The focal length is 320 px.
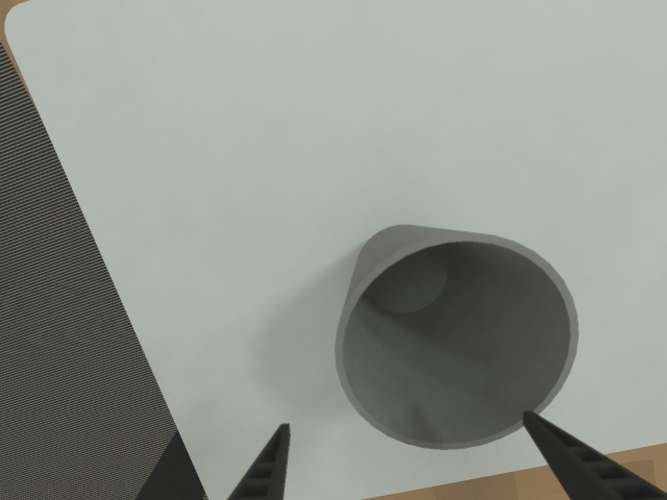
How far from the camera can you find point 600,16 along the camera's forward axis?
0.178m

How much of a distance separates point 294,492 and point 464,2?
359 mm

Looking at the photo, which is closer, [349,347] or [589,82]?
[349,347]

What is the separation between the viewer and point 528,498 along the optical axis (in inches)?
10.34

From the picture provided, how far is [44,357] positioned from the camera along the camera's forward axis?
1.129 m

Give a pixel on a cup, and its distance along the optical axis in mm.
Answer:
[452, 335], 183 mm

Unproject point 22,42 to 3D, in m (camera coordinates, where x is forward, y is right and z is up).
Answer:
(0.182, -0.177, 0.118)

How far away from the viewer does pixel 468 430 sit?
0.134 meters

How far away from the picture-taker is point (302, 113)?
19.1cm

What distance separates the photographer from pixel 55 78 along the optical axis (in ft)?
0.613

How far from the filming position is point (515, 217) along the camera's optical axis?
20.5cm

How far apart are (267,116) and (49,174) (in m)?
1.146

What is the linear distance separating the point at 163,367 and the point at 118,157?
147mm

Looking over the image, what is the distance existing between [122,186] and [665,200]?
0.342 m

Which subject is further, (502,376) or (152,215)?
(152,215)

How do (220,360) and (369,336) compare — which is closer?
(369,336)

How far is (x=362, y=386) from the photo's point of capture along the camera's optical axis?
13.5 cm

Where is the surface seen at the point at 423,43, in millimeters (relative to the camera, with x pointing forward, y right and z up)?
(181, 51, 117)
